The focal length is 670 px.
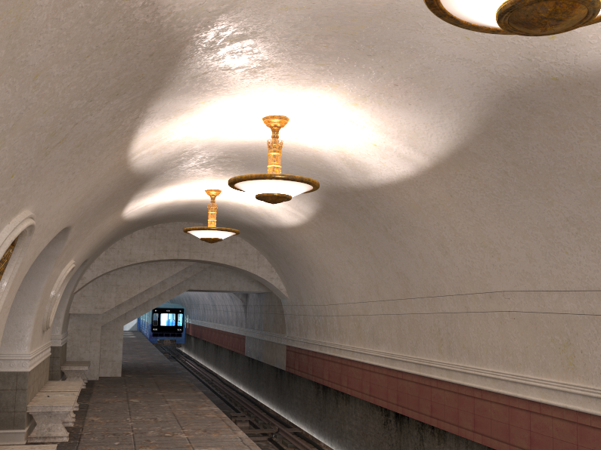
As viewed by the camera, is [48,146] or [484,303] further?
[484,303]

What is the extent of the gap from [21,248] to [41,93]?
248 cm

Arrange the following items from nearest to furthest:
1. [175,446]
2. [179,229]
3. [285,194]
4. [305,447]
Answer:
[285,194]
[175,446]
[305,447]
[179,229]

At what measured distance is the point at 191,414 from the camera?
11.9m

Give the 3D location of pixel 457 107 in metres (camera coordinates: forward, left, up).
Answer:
(6.05, -1.41, 1.06)

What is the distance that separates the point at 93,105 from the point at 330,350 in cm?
1040

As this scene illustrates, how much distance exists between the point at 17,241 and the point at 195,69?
2.07 m

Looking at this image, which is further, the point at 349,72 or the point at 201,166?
the point at 201,166

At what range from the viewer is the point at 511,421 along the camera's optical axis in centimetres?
772

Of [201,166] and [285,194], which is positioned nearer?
[285,194]

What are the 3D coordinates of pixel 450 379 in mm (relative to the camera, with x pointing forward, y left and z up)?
(9100, -2047, -2105)

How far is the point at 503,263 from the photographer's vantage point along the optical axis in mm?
7527

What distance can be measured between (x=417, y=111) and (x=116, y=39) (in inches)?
136

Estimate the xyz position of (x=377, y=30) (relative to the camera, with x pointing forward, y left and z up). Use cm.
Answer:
(507, -58, 146)

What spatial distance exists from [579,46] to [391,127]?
2665 millimetres

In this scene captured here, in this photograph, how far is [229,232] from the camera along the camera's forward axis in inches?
464

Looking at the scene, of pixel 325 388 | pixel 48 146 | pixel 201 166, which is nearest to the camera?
pixel 48 146

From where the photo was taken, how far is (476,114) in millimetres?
5990

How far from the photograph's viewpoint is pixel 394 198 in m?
8.77

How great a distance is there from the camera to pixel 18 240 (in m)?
5.57

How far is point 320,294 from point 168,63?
1004 centimetres

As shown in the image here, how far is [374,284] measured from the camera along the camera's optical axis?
1132 centimetres

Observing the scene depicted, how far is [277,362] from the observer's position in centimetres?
1870
